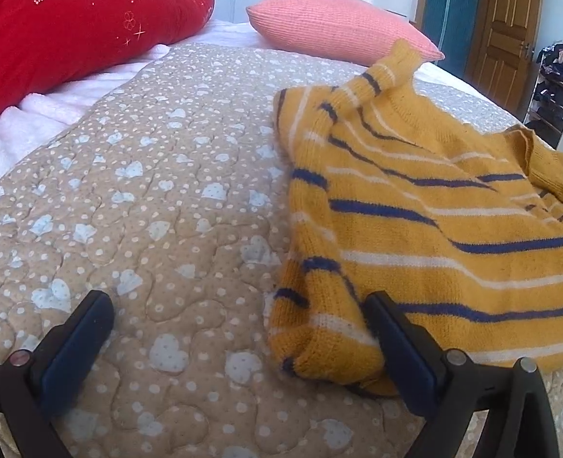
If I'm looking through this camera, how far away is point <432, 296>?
about 10.6cm

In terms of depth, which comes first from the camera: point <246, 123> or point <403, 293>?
point <403, 293>

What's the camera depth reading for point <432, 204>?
about 14.5cm

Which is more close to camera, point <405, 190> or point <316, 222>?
point <316, 222>

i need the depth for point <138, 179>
about 15.9cm

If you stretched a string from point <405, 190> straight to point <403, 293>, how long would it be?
about 6.2cm

